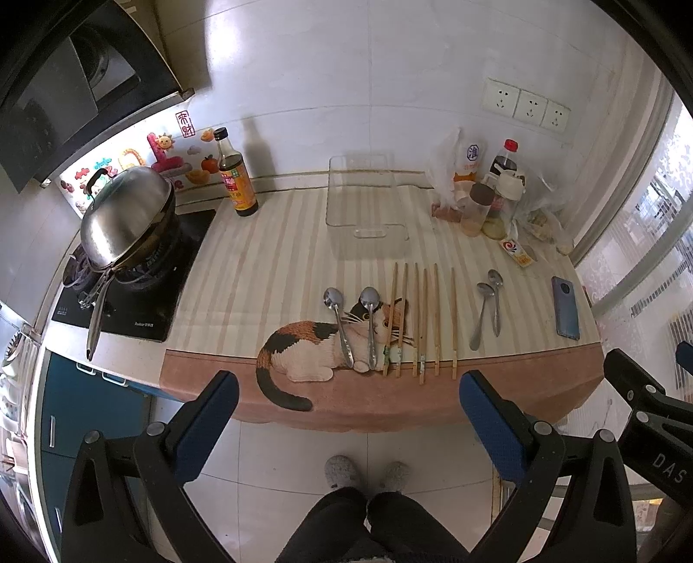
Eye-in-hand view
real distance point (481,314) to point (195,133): 32 inches
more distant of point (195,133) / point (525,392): point (195,133)
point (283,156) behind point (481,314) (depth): 5 inches
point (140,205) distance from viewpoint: 17 inches
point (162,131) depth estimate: 19 inches
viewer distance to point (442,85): 17 inches
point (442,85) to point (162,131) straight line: 28 inches
